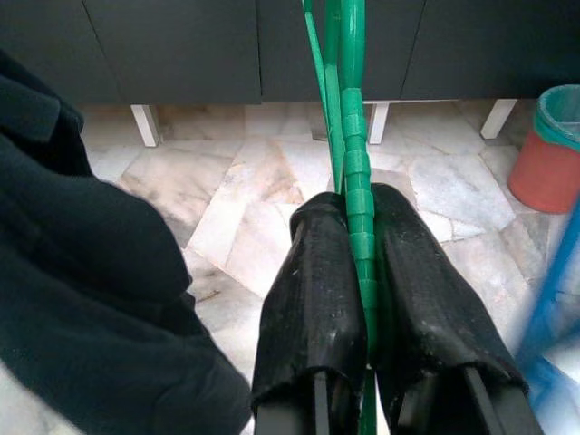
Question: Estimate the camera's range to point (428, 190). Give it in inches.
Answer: ~41.1 inches

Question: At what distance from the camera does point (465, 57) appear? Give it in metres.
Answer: ~0.918 metres

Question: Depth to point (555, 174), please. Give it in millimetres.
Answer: ~908 millimetres

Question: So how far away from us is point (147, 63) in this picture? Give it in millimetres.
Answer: ~889 millimetres

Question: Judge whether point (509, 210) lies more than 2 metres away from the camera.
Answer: No

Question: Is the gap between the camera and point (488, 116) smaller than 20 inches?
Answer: No

